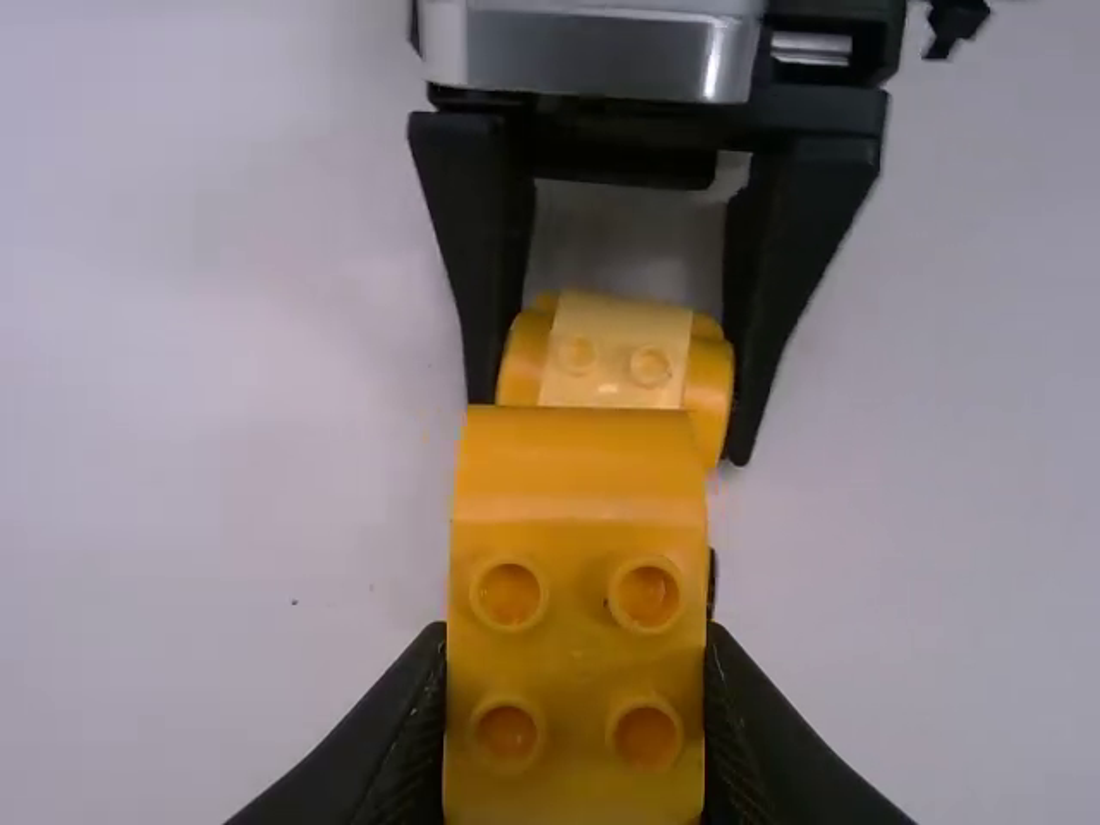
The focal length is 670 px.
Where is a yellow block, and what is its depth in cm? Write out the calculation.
Pixel: (578, 528)
Edges: (449, 614), (705, 621)
Size in pixels = √((705 - 449)² + (621 - 614)²) = 256 px
Real size ≈ 3.1 cm
Depth = focal length · real size / size in pixels = 670 · 3.1 / 256 = 8.1 cm
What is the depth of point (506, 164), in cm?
14.5
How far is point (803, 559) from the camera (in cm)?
17.8
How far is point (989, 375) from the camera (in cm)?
18.8
